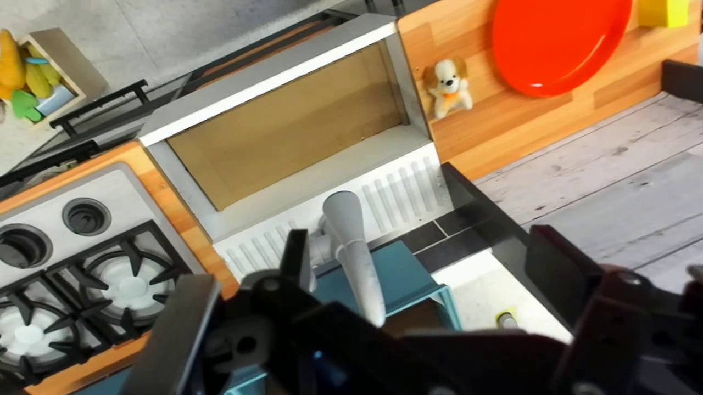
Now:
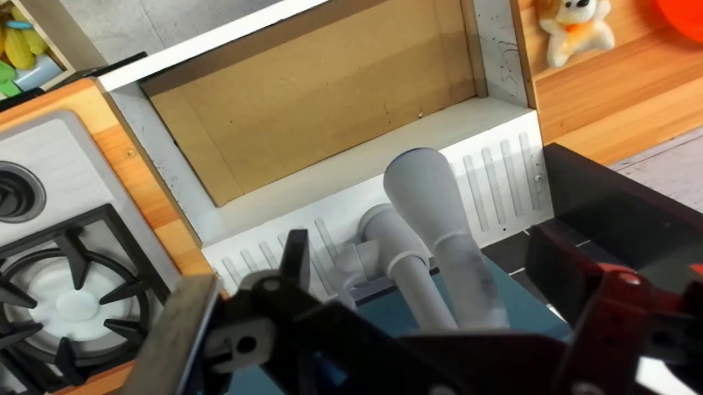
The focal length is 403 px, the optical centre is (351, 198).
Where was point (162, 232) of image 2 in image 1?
[185, 235]
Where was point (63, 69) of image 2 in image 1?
[75, 95]
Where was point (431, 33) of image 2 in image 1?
[366, 83]
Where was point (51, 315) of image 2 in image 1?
[116, 293]
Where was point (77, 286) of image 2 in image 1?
[134, 274]
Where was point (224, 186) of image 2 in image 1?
[222, 196]
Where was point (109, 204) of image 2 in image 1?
[151, 220]
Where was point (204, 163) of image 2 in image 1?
[207, 181]
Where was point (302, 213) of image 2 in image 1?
[280, 216]
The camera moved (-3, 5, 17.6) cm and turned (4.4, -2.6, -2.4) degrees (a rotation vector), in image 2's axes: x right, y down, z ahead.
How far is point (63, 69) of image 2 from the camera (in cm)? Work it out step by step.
Match in image 1: (75, 95)
Lens distortion: small
Corrected for the turn = (75, 95) rotated by (-4.4, 2.6, 2.4) degrees = (109, 119)
Shift in y = 119 - 69 = 50 px
Pixels from centre = 119 - 198 = -79 px
Depth = (focal length * move down - pixels from centre * move ahead) / shift = (403 * 5 - (-79) * 17.6) / 50 = (2015 - (-1390.4)) / 50 = 3405.4 / 50 = 68.1 cm
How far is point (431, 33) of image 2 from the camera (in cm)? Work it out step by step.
Match in image 1: (366, 83)
Lens distortion: small
Corrected for the turn = (366, 83) rotated by (-4.4, 2.6, 2.4) degrees = (388, 117)
Shift in y = 117 - 33 = 84 px
Pixels from centre = 117 - 198 = -81 px
Depth = (focal length * move down - pixels from centre * move ahead) / shift = (403 * 5 - (-81) * 17.6) / 84 = (2015 - (-1425.6)) / 84 = 3440.6 / 84 = 41.0 cm
